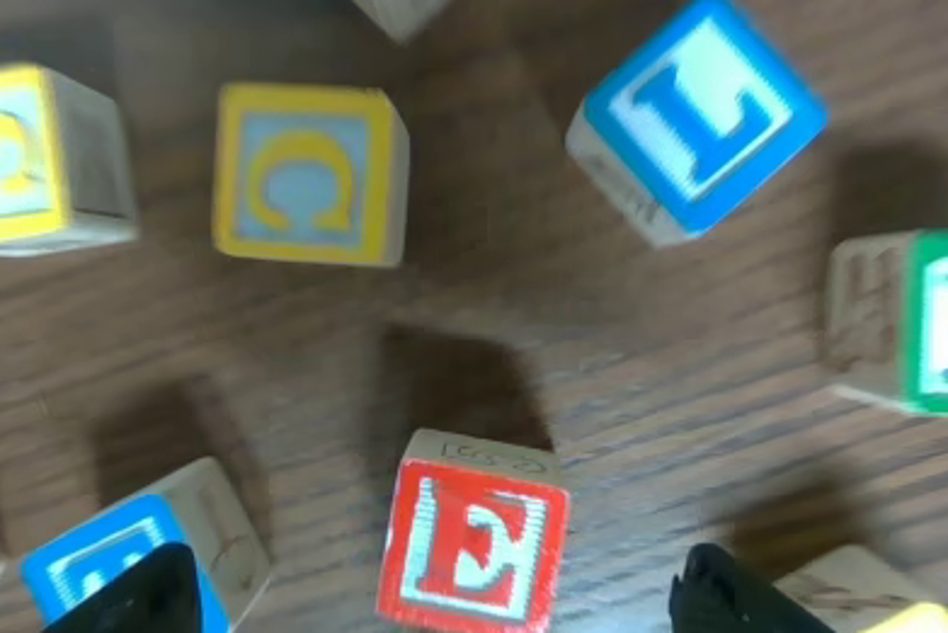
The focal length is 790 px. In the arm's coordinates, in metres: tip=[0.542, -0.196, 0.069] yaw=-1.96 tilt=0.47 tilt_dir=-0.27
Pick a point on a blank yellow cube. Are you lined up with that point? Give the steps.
Blank yellow cube: pixel (869, 602)
Where the gripper would land: (438, 509)
Error right in the image ≈ 0.076 m
Error up in the image ≈ -0.016 m
Image right, in the arm's axes = (cos(yaw), sin(yaw)) = (cos(-1.96), sin(-1.96)) = (-0.379, -0.925)
Image up, in the arm's axes = (-sin(yaw), cos(yaw)) = (0.925, -0.379)
Move = error right × image right + error up × image up = 0.076 × (-0.379, -0.925) + (-0.016) × (0.925, -0.379) = (-0.044, -0.064) m
New position = tip + move = (0.542, -0.196) + (-0.044, -0.064) = (0.498, -0.260) m
Length of the move = √((-0.044)² + (-0.064)²) = 0.078 m
Lined up (within 0.02 m)? 0.078 ≥ 0.02, so no
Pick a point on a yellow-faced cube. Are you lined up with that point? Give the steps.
Yellow-faced cube: pixel (313, 139)
Where the gripper would land: (438, 509)
Error right in the image ≈ -0.023 m
Error up in the image ≈ 0.063 m
Image right, in the arm's axes = (cos(yaw), sin(yaw)) = (cos(-1.96), sin(-1.96)) = (-0.379, -0.925)
Image up, in the arm's axes = (-sin(yaw), cos(yaw)) = (0.925, -0.379)
Move = error right × image right + error up × image up = -0.023 × (-0.379, -0.925) + 0.063 × (0.925, -0.379) = (0.067, -0.003) m
New position = tip + move = (0.542, -0.196) + (0.067, -0.003) = (0.609, -0.199) m
Length of the move = √(0.067² + (-0.003)²) = 0.067 m
Lined up (within 0.02 m)? 0.067 ≥ 0.02, so no
